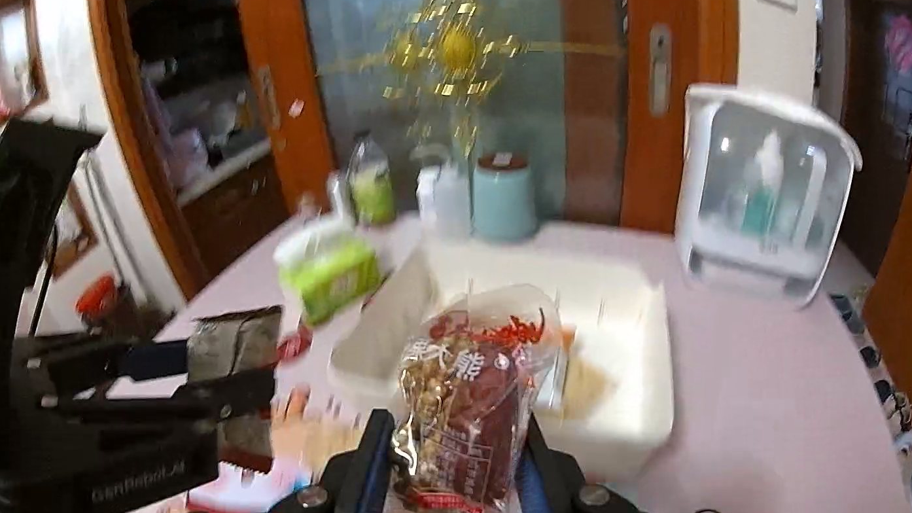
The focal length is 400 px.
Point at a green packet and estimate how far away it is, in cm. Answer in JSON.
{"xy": [331, 279], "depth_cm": 54.5}
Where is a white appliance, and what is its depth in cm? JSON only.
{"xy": [767, 176], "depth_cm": 40.4}
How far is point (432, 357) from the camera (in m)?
0.114
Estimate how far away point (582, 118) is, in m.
0.622
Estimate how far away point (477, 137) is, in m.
0.702
